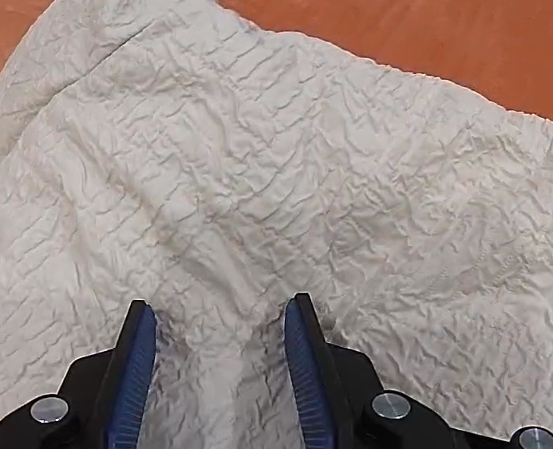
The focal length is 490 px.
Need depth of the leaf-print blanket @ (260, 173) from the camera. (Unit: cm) There isn't a leaf-print blanket in this view.
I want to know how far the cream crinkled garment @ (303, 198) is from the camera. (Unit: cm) about 13.1 cm
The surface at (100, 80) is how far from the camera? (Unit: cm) about 14.7 cm
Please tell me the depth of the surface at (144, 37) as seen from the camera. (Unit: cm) about 14.5 cm
